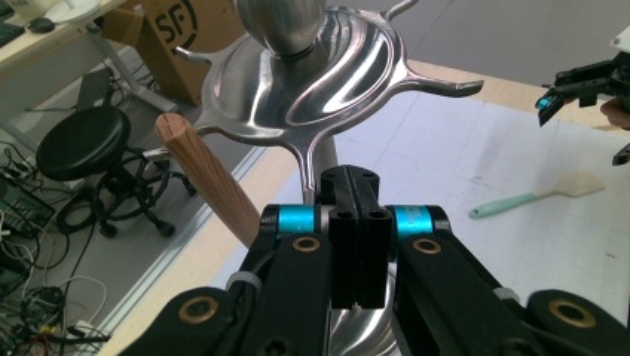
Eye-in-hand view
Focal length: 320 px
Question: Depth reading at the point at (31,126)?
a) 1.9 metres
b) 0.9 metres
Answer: a

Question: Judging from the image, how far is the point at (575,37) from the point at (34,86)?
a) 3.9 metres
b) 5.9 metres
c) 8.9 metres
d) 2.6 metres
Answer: d

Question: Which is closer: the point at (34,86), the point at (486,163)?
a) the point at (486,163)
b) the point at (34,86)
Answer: a

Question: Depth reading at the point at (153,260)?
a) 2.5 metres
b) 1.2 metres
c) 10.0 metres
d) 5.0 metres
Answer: b

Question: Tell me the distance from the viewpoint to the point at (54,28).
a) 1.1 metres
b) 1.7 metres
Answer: a

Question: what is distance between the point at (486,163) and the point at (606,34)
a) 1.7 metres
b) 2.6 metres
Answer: a

